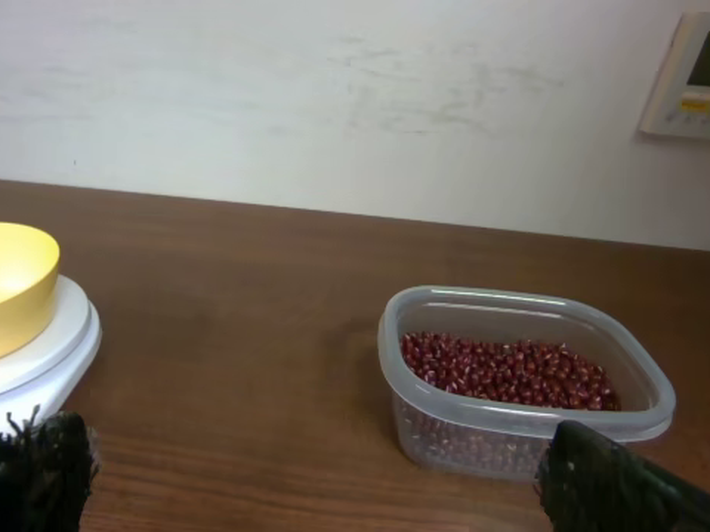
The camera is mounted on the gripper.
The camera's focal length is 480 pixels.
From the camera's viewpoint, is the spot at pixel (573, 356) closer in than the spot at pixel (429, 282)?
a) No b) Yes
b
By how much does the camera's distance to the spot at pixel (465, 206) exceed its distance to the spot at pixel (298, 483)?
a) 35.0 cm b) 19.6 cm
a
Check: the spot at pixel (604, 27) nearer than 100 cm to camera?
a) No b) Yes
b
Say the depth of the spot at pixel (2, 25).
a) 51.6 cm b) 34.5 cm c) 23.1 cm d) 77.0 cm
a
